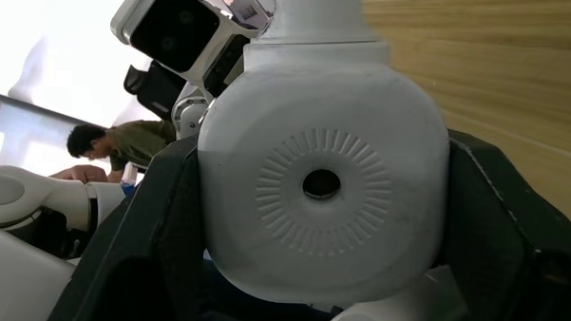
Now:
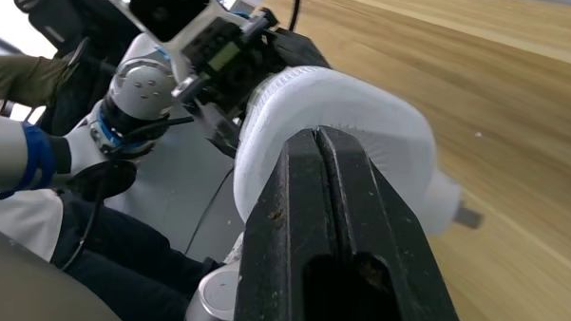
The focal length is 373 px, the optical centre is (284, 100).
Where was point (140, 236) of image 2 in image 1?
hidden
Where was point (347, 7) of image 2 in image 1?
[412, 7]
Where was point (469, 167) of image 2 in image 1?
out of view
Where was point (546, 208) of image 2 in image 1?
out of view
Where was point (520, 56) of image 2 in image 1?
out of view
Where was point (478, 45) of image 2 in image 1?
out of view
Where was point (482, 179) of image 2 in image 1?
out of view
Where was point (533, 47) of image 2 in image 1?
out of view
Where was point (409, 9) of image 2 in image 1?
out of view
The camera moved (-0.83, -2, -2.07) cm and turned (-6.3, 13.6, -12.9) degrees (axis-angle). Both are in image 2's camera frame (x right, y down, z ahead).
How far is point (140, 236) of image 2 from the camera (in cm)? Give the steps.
Same point in image 1: hidden, so can't triangulate
Estimated depth ≈ 90.0 cm
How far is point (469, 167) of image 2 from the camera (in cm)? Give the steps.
Same point in image 1: out of view, so can't triangulate
Estimated depth ≈ 35.1 cm
